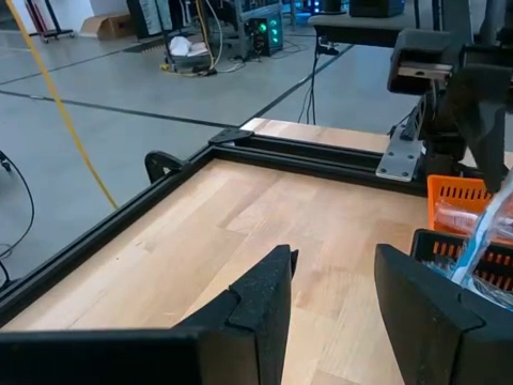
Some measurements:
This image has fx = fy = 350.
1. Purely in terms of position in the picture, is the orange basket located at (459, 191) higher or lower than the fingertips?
higher
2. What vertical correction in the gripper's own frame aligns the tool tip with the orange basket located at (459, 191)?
down: 8.0 cm
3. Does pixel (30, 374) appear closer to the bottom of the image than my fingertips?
yes
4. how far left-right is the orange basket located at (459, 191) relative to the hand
right: 17.9 cm
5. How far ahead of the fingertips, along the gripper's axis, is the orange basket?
~29.1 cm
